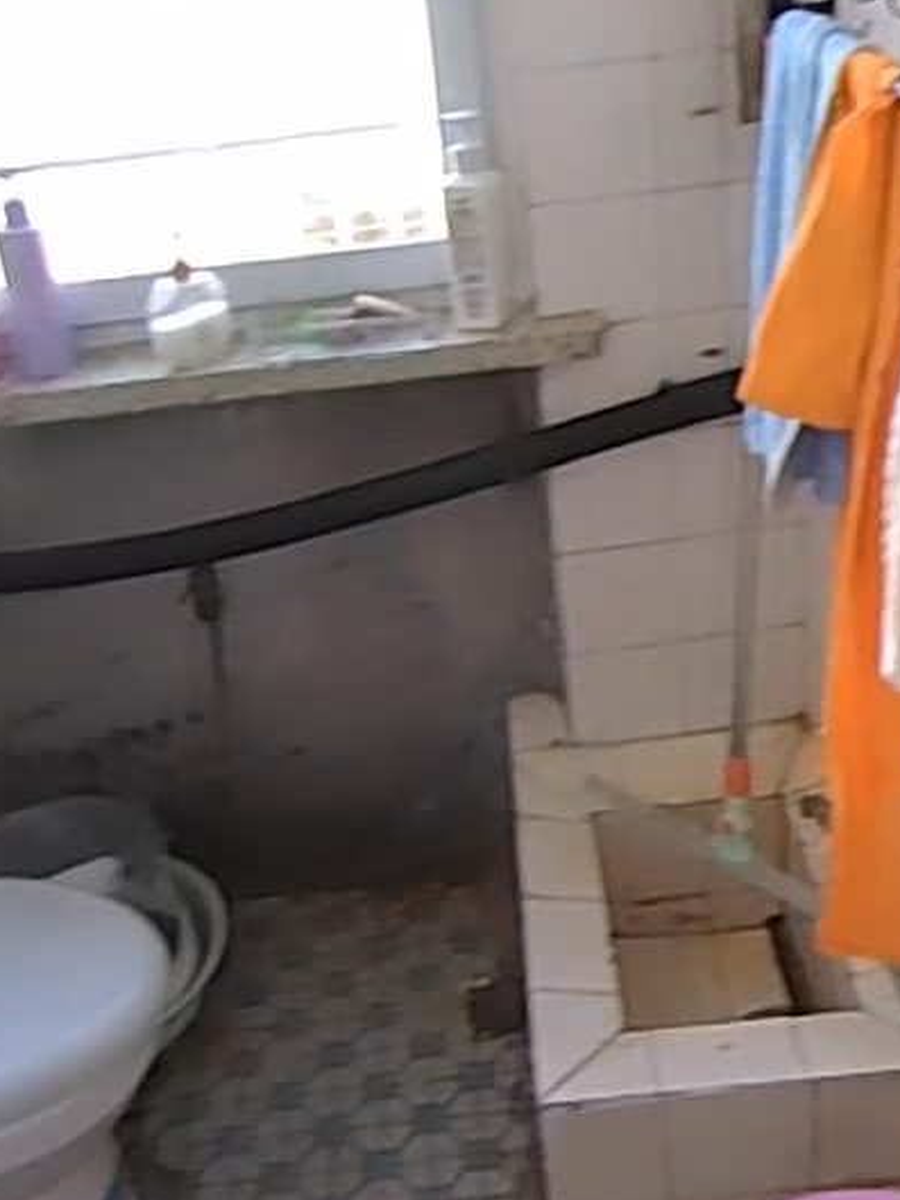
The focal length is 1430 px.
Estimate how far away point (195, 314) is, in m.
1.748
